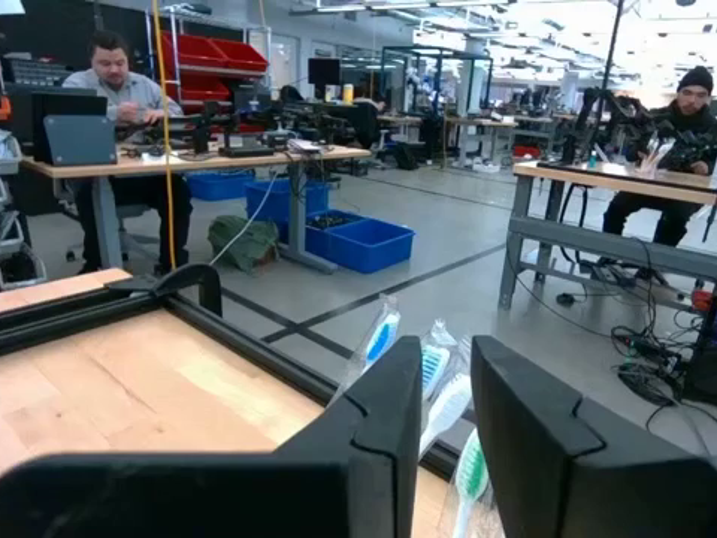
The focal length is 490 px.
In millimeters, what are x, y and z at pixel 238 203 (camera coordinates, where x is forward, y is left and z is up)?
(4079, 981, 537)

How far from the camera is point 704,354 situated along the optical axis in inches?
76.62

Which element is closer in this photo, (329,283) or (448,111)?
(329,283)

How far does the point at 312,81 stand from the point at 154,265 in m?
3.014

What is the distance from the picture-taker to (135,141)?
2370 mm

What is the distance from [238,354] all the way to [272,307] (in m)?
2.084

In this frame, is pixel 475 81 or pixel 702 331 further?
pixel 475 81

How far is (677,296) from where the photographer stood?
241.4cm

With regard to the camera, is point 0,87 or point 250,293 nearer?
point 0,87

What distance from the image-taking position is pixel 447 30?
17.347ft

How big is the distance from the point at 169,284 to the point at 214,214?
132.12 inches

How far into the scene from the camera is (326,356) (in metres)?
2.178

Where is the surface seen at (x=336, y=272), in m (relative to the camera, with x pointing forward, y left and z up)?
(3.140, 0.132, -0.024)

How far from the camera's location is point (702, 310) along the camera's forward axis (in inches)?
84.56

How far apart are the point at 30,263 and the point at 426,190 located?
12.469ft

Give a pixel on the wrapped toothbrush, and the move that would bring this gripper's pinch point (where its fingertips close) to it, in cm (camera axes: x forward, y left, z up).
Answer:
(444,396), offset (13.3, -2.4, -4.6)

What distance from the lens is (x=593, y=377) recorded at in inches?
82.27

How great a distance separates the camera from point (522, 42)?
5194 mm
